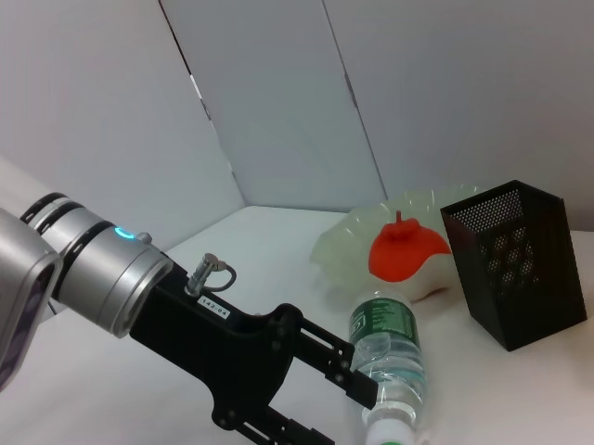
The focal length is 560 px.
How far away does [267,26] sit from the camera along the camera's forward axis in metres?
0.828

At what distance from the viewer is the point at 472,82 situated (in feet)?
2.042

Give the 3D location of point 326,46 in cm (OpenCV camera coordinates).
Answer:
(3.1, -24.0, 76.4)

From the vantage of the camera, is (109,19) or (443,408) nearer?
(443,408)

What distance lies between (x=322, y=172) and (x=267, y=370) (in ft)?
1.958

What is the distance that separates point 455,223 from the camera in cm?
46.1

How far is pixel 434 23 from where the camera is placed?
0.624 m

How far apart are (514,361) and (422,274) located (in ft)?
0.408

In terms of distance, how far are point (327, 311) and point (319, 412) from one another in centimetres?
16.6

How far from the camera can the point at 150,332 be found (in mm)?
337

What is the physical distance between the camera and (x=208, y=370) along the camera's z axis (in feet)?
1.110

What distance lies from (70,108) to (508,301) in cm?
77.5

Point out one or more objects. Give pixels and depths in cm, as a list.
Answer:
- bottle (391, 358): 42.1 cm

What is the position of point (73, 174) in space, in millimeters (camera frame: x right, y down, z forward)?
(-385, -82, 952)

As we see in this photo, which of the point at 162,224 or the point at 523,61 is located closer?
the point at 523,61

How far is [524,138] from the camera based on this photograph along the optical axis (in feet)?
1.991

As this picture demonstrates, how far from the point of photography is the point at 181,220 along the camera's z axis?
1073 millimetres

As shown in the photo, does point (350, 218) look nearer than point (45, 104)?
Yes
